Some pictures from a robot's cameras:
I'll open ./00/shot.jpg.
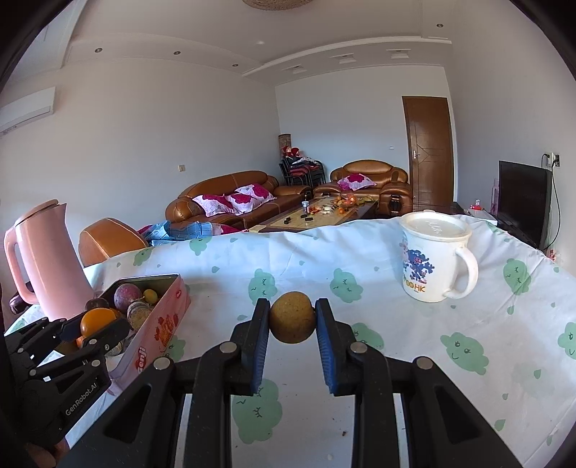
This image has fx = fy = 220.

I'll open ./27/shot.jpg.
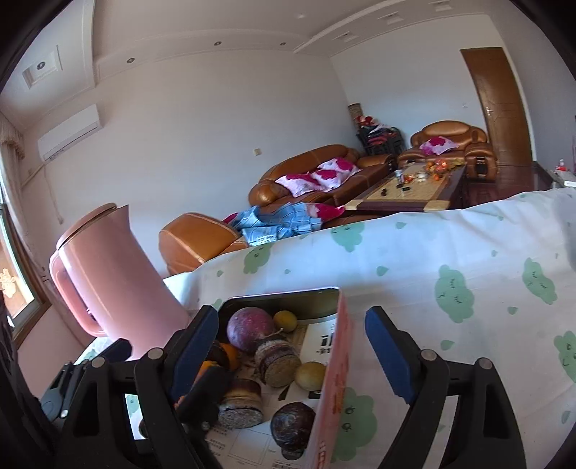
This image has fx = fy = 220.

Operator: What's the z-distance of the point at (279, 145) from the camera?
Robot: Depth: 288.0 centimeters.
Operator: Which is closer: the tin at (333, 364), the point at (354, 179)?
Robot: The tin at (333, 364).
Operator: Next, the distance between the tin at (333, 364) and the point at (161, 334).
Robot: They're about 24.5 centimeters apart.
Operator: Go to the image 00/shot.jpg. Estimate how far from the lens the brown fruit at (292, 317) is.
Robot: It's roughly 10.5 centimeters from the lens.
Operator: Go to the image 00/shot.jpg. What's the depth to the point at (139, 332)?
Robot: Estimated at 18.1 centimeters.
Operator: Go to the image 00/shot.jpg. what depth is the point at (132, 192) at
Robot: Roughly 202.5 centimeters.
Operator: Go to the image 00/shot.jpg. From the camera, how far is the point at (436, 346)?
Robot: 17.5 centimeters, roughly.
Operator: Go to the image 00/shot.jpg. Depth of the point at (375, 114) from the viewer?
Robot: 335.5 centimeters.
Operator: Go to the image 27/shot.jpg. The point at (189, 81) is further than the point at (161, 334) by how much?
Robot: Estimated 170.6 centimeters.
